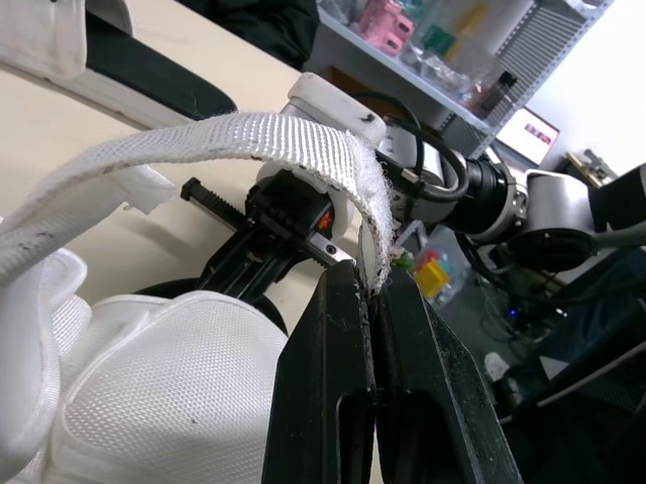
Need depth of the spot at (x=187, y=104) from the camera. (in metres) Roughly 0.329 m from the viewpoint.
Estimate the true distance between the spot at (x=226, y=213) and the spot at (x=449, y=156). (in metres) The distance is about 0.173 m.
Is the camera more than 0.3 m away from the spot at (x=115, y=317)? nope
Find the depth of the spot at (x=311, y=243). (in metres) The spot at (x=311, y=243) sits about 0.217 m away.
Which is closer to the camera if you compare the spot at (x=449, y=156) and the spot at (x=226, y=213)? The spot at (x=226, y=213) is closer.
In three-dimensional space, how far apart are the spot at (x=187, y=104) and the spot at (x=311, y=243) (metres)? Close to 0.193 m.
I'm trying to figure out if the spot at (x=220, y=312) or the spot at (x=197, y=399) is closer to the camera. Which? The spot at (x=197, y=399) is closer to the camera.
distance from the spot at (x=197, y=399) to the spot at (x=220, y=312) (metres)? I get 0.046 m.
